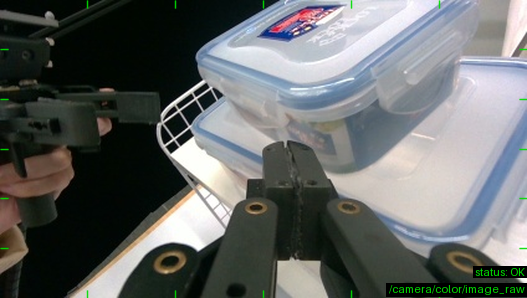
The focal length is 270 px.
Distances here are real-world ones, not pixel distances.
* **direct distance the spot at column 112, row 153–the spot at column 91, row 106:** 1012 mm
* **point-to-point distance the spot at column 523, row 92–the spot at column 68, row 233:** 1368 mm
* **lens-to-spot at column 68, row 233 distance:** 1082 mm
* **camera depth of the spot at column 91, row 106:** 148 mm
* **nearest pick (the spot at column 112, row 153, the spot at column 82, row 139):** the spot at column 82, row 139
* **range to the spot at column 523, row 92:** 118 mm
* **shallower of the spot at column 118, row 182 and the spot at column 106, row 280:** the spot at column 106, row 280
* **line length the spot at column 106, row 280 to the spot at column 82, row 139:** 469 mm
